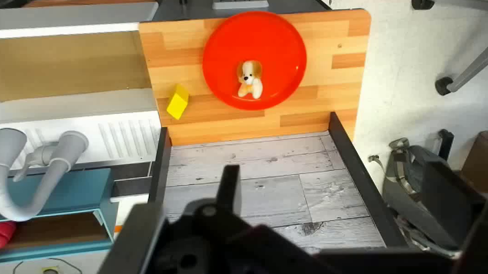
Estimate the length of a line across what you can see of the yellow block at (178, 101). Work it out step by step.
True size ≈ 5.6 cm
Edge pixels: (172, 116), (185, 88)
Apparent size = √((185 - 172)² + (116 - 88)²) = 31 px
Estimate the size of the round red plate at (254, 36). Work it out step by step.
True size ≈ 18.1 cm
Edge pixels: (203, 60), (306, 60)
Apparent size = 306 - 203 = 103 px
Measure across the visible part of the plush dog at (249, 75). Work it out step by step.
True size ≈ 5.3 cm
Edge pixels: (249, 60), (250, 92)
Apparent size = √((250 - 249)² + (92 - 60)²) = 32 px
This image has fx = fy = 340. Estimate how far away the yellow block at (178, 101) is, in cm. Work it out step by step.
Depth = focal length × true size / apparent size = 340 × 5.6 / 31 = 61.4 cm
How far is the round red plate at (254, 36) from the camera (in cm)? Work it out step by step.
Depth = focal length × true size / apparent size = 340 × 18.1 / 103 = 59.7 cm
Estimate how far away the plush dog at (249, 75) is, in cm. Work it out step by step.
Depth = focal length × true size / apparent size = 340 × 5.3 / 32 = 56.3 cm
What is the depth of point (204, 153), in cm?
65.4
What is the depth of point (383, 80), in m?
1.263
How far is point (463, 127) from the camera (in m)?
1.448
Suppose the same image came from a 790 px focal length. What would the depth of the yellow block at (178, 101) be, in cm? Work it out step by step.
Depth = focal length × true size / apparent size = 790 × 5.6 / 31 = 142.7 cm
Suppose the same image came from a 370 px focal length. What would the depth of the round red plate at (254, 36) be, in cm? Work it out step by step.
Depth = focal length × true size / apparent size = 370 × 18.1 / 103 = 65.0 cm
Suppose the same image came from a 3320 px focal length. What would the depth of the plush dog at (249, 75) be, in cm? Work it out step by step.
Depth = focal length × true size / apparent size = 3320 × 5.3 / 32 = 549.9 cm
